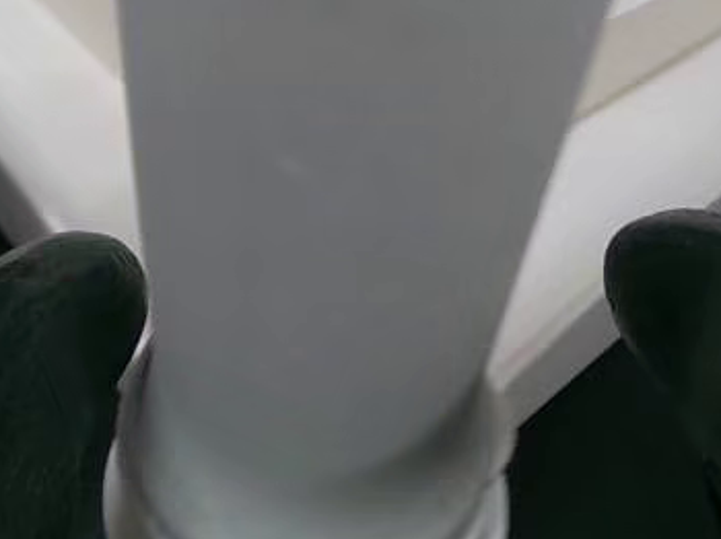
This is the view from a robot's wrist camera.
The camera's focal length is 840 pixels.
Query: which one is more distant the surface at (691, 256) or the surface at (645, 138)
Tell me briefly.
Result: The surface at (645, 138).
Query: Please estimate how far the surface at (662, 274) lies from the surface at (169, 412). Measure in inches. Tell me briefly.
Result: Approximately 2.1 inches.
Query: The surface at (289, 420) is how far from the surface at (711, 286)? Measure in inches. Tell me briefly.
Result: Just about 1.7 inches.
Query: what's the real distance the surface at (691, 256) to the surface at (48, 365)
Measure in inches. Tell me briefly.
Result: It's about 2.5 inches.
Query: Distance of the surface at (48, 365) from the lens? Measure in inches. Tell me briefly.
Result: Approximately 2.8 inches.
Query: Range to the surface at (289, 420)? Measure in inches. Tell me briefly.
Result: Close to 2.9 inches.
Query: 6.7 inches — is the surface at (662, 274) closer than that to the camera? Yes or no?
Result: yes
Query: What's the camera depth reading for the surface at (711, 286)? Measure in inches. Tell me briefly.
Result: It's roughly 3.3 inches from the lens.
